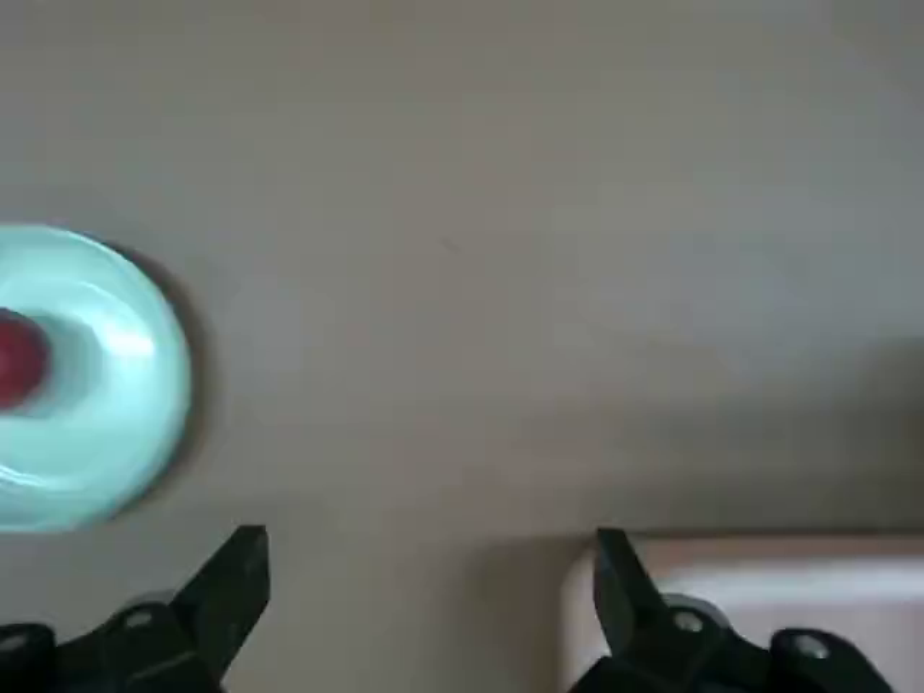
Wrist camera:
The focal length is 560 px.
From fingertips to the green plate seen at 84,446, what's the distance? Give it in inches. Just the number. 13.0
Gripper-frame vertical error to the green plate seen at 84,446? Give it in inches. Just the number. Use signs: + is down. 1.5
